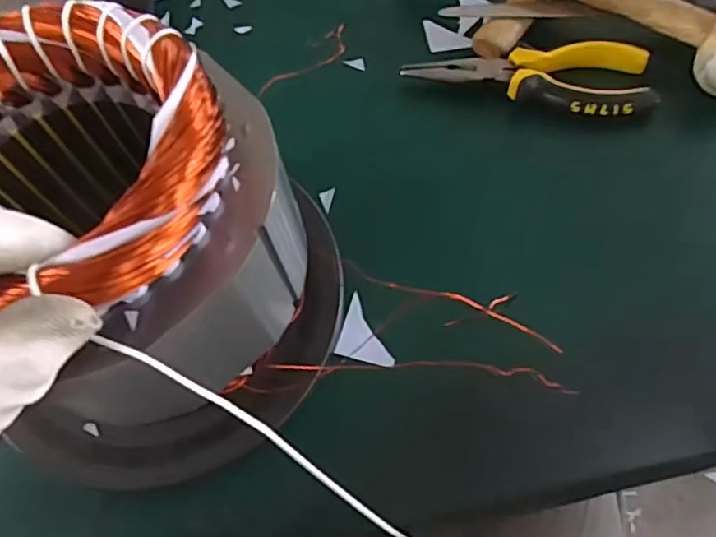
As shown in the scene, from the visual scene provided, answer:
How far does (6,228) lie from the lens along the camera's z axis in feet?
0.575

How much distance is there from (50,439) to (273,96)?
0.789 ft

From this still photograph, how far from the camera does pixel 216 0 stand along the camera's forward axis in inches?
17.77

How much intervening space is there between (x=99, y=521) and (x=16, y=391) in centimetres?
14.8

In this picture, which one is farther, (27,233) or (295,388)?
(295,388)

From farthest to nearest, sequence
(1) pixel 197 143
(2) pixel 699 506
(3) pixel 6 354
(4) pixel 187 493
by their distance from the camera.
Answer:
1. (2) pixel 699 506
2. (4) pixel 187 493
3. (1) pixel 197 143
4. (3) pixel 6 354

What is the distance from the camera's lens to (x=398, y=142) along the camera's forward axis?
39.2 centimetres

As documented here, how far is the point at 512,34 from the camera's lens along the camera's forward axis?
388mm

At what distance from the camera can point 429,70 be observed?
380 mm

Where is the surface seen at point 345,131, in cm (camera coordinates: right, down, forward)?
(-0.8, -9.2, 39.4)

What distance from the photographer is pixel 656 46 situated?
37.3 cm

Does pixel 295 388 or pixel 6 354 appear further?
pixel 295 388

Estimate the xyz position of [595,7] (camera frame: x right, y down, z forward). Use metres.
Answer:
(0.154, -0.169, 0.378)

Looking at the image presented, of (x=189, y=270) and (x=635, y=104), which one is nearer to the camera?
(x=189, y=270)

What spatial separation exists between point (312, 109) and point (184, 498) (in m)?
0.248

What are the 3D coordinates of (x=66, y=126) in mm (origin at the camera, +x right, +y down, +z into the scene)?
(-125, -61, 256)

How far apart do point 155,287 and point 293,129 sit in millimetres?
206

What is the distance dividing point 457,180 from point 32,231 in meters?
0.267

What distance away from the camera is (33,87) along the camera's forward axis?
0.803ft

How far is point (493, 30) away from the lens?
1.277 ft

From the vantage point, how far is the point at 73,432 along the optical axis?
29.9cm

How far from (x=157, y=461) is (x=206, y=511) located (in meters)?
0.034

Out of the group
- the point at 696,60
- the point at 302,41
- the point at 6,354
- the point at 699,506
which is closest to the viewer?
the point at 6,354
